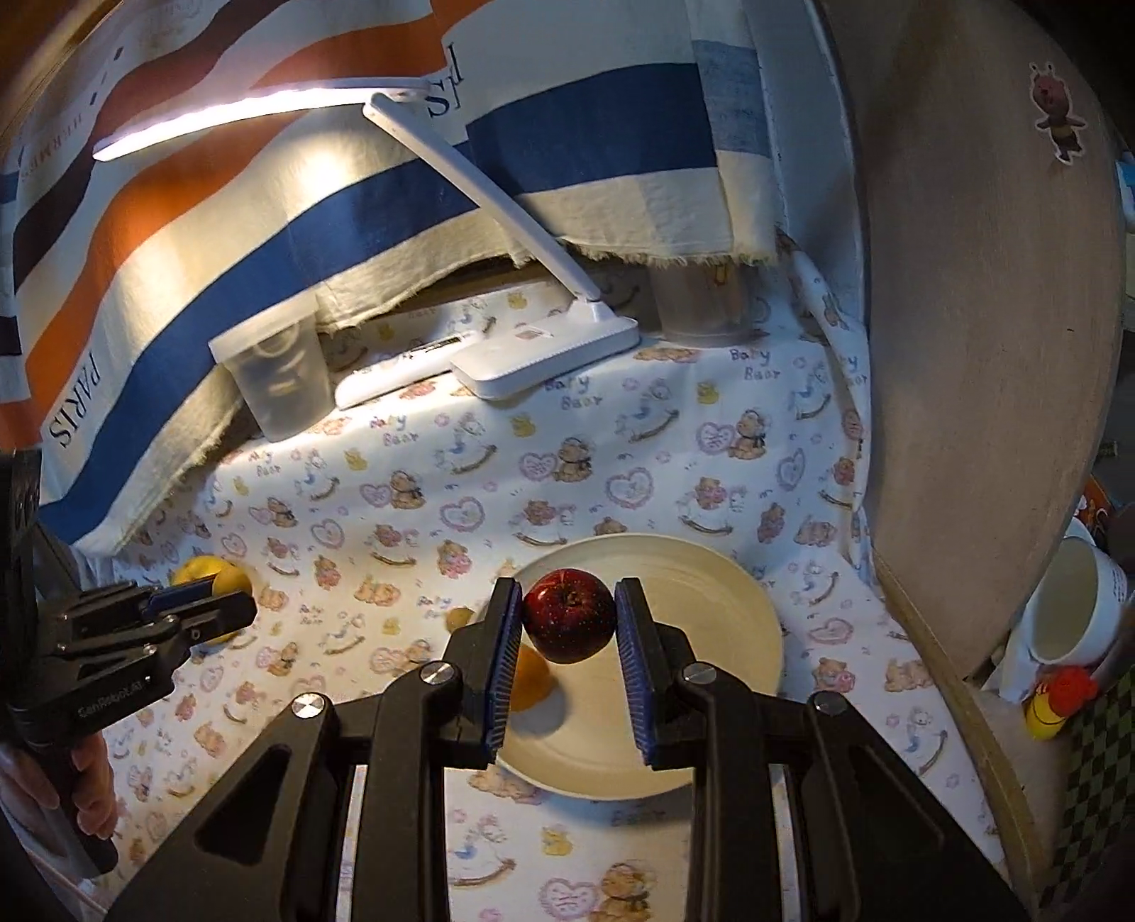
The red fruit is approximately 2.6 cm in width.
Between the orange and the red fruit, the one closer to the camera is the red fruit.
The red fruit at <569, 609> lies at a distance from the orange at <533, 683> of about 13.3 cm.
